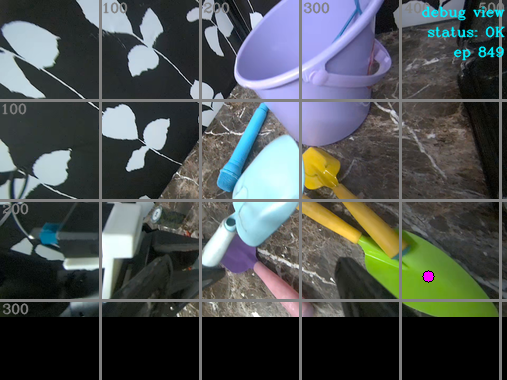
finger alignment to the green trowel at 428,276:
right: 19.0 centimetres, then down: 10.0 centimetres
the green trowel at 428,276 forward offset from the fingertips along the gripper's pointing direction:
5.9 centimetres
